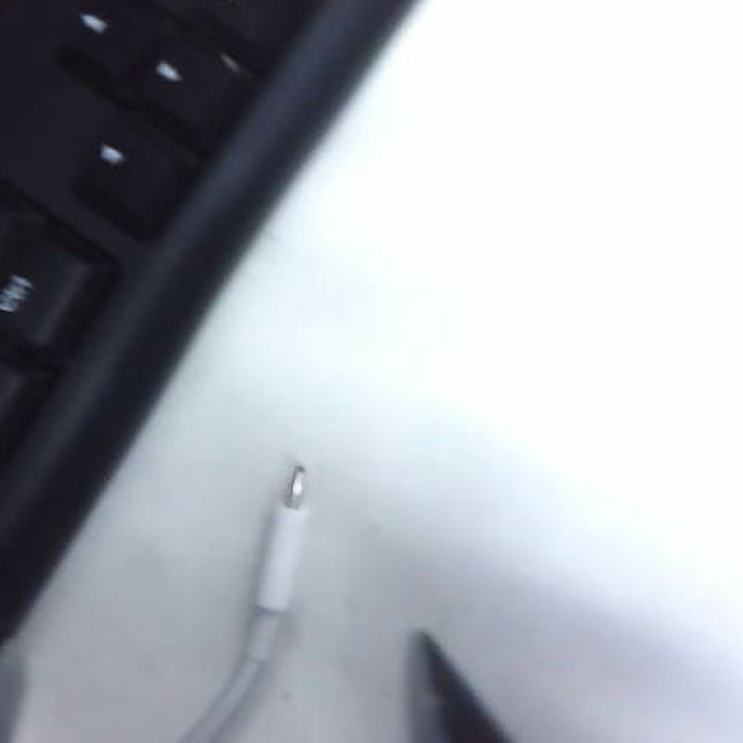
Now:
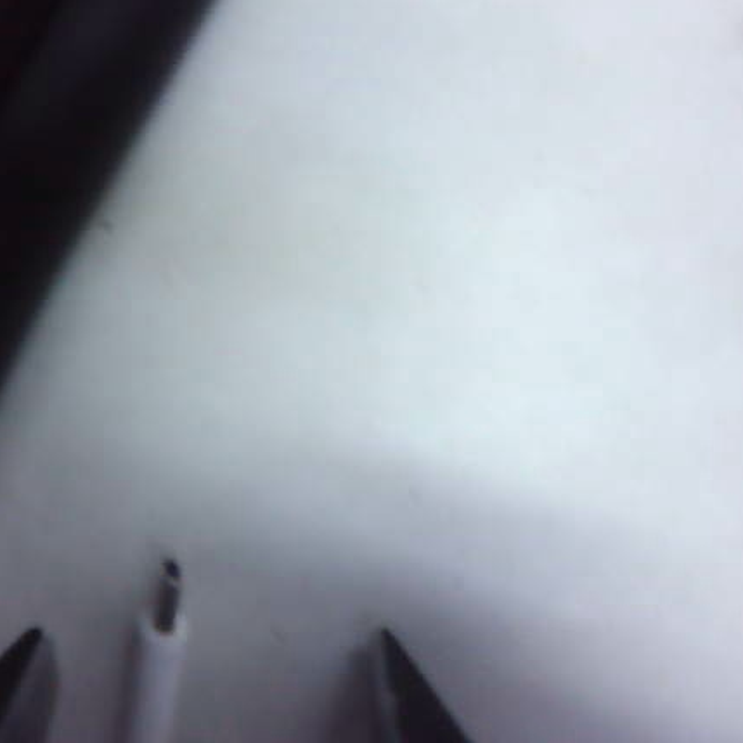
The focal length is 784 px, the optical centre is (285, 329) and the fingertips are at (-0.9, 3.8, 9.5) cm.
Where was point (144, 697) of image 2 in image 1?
[275, 551]
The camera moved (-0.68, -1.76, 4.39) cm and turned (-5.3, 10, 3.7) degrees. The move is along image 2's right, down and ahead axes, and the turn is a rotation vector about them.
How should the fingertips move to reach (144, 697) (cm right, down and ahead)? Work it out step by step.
Same point in image 1: (275, 551)
Lens distortion: small
Without the rotation = (275, 551) rotated by (5.3, -10, -3.7) degrees = (150, 482)
Shift in y = 482 - 697 = -215 px
Pixels from centre = 482 - 329 = 153 px
Depth = (focal length * move down - pixels from centre * move ahead) / shift = (784 * (-1.76) - 153 * 4.39) / (-215) = (-1379.84 - 671.67) / (-215) = -2051.51 / (-215) = 9.5 cm
Right of the camera = (x - centre x) * depth / focal length = (144 - 285) * 9.5 / 784 = -1.7 cm
Down from the camera = (y - centre y) * depth / focal length = (697 - 329) * 9.5 / 784 = 4.5 cm
From the fingertips = (right, down, depth) - fingertips = (-1.7, 4.5, 9.5) - (-0.9, 3.8, 9.5) = (-0.8, 0.7, 0.0) cm
Between the fingers? yes
